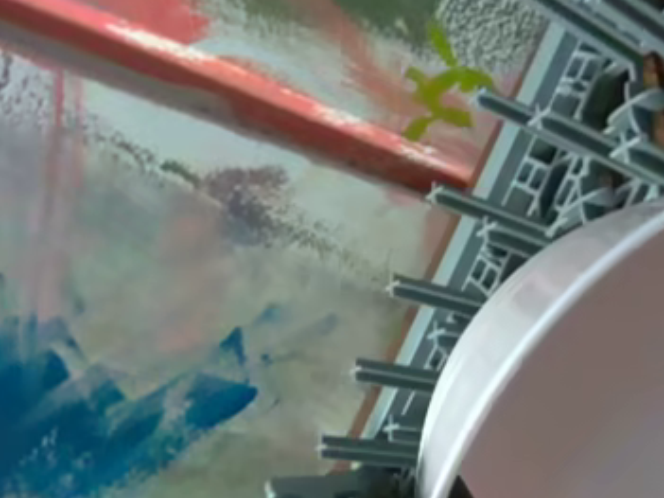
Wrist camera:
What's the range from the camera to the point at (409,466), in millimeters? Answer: 369 mm
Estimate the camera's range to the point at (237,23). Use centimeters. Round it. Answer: 38 cm
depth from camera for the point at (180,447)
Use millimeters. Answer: 500 mm
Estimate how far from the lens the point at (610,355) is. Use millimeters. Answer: 116 mm
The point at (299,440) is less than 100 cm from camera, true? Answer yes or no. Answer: yes
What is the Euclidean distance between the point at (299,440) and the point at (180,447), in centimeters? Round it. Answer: 10 cm
